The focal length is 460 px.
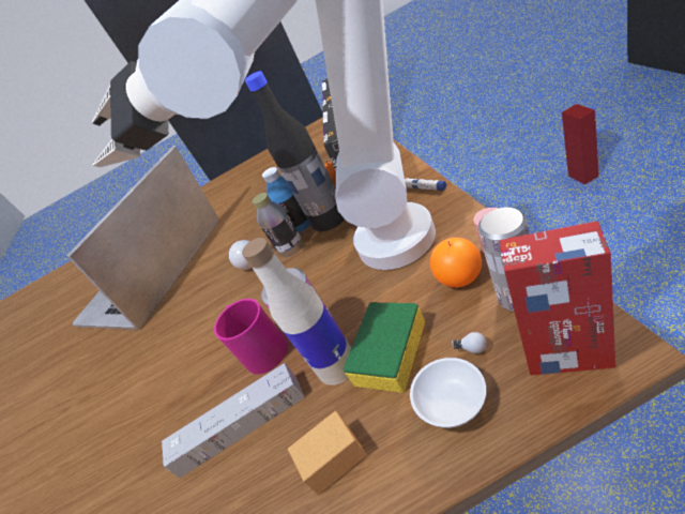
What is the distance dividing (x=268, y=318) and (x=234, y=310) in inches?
2.29

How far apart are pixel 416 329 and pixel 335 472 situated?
20.1cm

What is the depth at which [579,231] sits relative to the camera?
40.9cm

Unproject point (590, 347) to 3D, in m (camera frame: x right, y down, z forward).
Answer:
(0.253, 0.092, 0.468)

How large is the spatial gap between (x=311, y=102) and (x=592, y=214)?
1.192 metres

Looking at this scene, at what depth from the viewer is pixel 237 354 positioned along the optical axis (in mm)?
656

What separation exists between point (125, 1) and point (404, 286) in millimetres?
1422

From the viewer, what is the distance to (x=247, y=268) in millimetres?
873

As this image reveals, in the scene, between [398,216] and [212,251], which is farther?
[212,251]

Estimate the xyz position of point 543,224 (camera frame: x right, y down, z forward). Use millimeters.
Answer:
(812, -132, 1856)

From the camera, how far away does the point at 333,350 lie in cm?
57.8

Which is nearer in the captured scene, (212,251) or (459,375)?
(459,375)

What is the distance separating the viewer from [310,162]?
79.7cm

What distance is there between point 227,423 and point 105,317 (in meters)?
0.505

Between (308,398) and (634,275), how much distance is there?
137.5cm

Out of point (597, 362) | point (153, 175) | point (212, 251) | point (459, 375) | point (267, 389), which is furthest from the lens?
point (212, 251)

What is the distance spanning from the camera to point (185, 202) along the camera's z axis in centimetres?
98.5

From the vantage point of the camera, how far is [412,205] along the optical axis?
0.773 meters

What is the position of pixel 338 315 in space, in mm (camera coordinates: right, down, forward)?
(-6, 90, 705)

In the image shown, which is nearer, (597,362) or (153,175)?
(597,362)

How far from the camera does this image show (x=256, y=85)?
2.366ft

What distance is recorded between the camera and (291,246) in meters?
0.857

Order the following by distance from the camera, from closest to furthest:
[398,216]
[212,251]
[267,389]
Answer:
[267,389], [398,216], [212,251]
